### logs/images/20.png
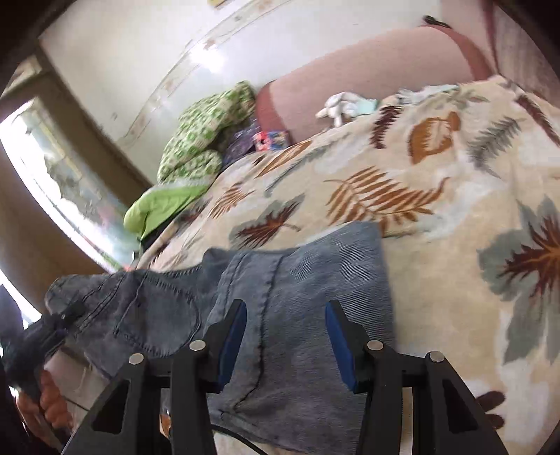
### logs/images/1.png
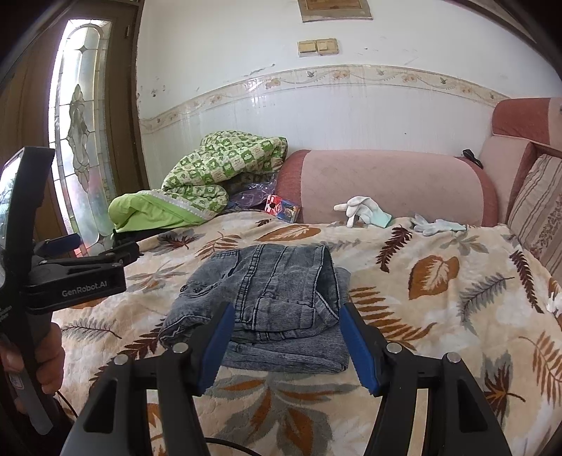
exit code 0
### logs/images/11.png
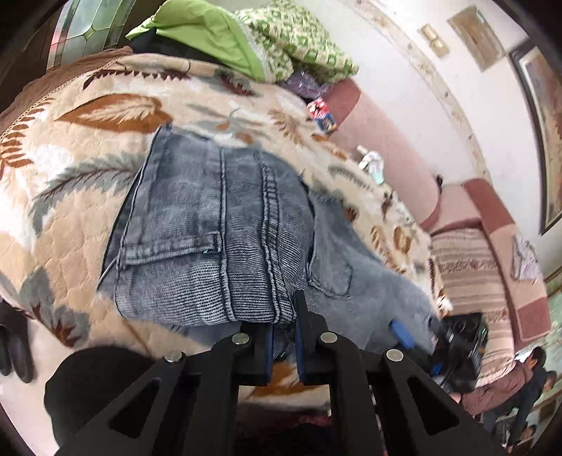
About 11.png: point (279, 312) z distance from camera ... 96mm
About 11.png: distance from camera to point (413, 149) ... 781mm
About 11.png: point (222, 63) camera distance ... 373mm
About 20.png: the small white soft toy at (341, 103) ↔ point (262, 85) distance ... 466mm
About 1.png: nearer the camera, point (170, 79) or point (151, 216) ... Point (151, 216)
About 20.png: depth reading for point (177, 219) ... 630mm
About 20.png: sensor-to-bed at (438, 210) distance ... 177mm
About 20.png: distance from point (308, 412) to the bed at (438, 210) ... 214mm
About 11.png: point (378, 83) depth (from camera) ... 715mm
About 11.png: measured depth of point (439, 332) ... 175mm
